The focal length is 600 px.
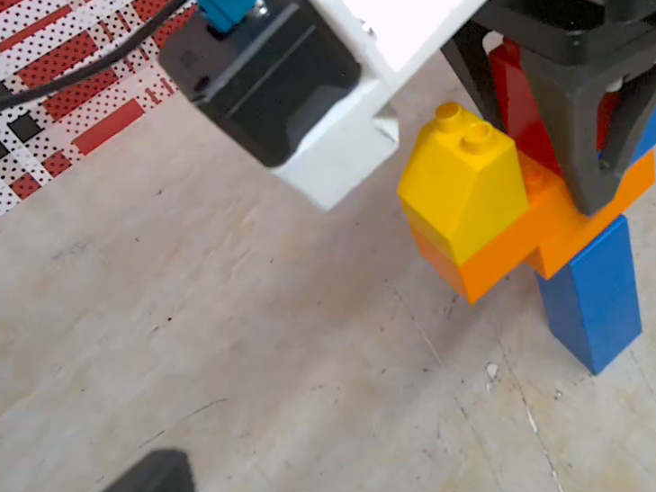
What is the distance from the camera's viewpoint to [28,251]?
0.544 meters

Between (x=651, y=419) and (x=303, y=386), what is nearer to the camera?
(x=651, y=419)

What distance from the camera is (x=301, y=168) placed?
5.65 inches

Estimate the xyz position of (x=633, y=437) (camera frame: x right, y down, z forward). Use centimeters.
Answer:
(13.0, 7.6, 24.9)

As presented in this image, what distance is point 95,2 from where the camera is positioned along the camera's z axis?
0.617m

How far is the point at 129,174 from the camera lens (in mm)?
566

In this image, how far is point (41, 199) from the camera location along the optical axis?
0.595 m

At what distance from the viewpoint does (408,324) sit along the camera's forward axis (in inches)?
13.33

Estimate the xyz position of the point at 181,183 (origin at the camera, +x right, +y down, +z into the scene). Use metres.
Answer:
(-0.109, -0.051, 0.524)

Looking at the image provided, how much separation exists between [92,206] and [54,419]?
0.194 meters

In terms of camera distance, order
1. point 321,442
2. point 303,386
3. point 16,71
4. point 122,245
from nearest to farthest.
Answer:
1. point 321,442
2. point 303,386
3. point 122,245
4. point 16,71

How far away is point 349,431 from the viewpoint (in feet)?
1.036

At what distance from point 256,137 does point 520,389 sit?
0.667ft

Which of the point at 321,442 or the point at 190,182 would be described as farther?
the point at 190,182

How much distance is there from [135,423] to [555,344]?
230 mm

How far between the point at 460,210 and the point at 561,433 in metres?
0.136

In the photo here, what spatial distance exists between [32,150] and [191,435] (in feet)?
1.282

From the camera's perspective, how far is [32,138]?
2.095ft

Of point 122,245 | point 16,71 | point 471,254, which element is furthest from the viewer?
point 16,71

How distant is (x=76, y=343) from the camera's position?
44.6 centimetres

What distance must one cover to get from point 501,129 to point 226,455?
0.699ft

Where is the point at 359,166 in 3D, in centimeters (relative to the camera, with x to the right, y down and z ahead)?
(0.9, -1.8, 15.0)

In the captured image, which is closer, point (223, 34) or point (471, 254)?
point (223, 34)
